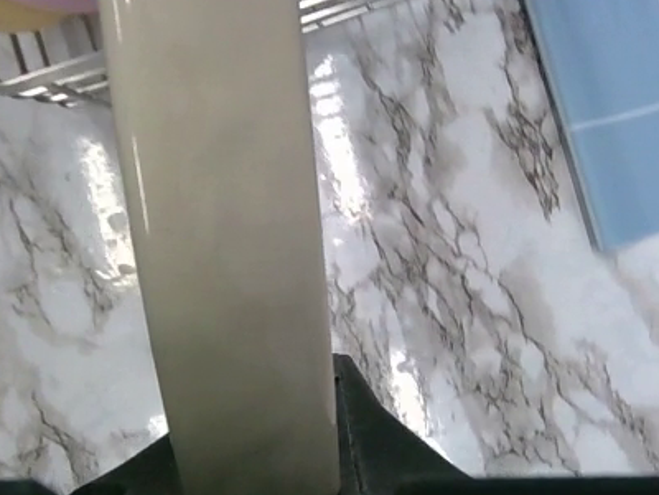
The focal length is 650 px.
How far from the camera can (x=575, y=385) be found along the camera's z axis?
374 millimetres

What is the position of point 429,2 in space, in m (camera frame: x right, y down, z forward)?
(0.058, -0.143, 0.387)

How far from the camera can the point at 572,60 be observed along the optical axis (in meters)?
0.38

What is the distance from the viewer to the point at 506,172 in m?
0.38

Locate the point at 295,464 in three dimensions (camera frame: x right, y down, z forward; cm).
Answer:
(-0.3, 2.2, 6.5)

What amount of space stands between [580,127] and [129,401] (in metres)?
0.30

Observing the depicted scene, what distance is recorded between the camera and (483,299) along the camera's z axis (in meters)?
0.38

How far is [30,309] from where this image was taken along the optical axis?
371mm

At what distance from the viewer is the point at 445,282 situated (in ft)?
1.24

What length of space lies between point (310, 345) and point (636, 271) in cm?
36.6

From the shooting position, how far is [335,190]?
0.38m

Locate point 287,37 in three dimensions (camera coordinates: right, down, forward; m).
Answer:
(-0.004, -0.018, 0.056)

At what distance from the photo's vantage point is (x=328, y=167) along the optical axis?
1.245 ft

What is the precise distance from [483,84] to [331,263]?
137 mm

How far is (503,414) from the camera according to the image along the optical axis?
1.220 feet

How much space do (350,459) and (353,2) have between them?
0.33 metres

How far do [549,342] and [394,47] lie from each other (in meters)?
0.20

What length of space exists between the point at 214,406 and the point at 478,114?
35.0 cm
